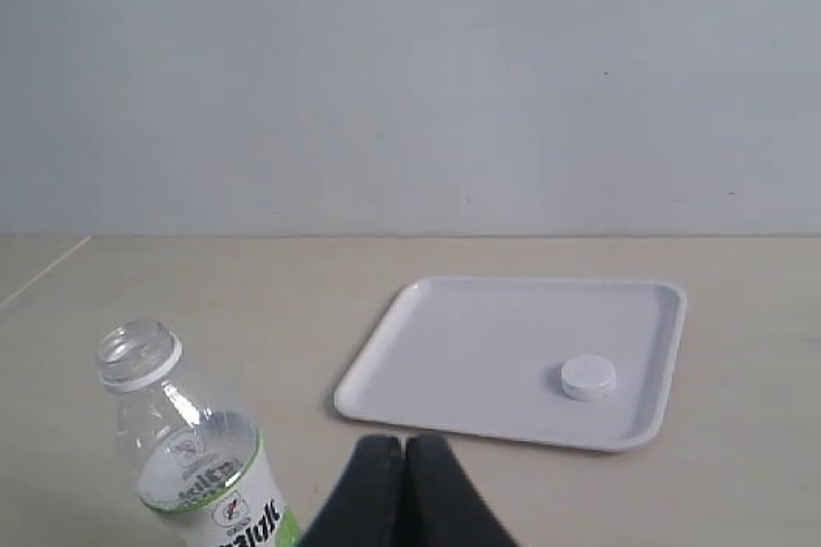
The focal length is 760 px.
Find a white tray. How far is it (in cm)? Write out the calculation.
Position in the image: (465, 355)
Endpoints: (371, 336), (672, 371)
Apparent size = sqrt((672 - 371)**2 + (371 - 336)**2) = 303 px
Physical size ~ 25.7 cm
Distance = focal length * physical size / apparent size = 760 * 25.7 / 303 = 64.5 cm
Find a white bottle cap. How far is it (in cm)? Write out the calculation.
Position in the image: (586, 375)
Endpoints: (562, 377), (616, 377)
Apparent size = 616 - 562 = 54 px
Physical size ~ 3.9 cm
Distance = focal length * physical size / apparent size = 760 * 3.9 / 54 = 54.9 cm
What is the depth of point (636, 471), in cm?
50.8
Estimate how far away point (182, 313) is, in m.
0.82
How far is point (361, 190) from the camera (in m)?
0.83
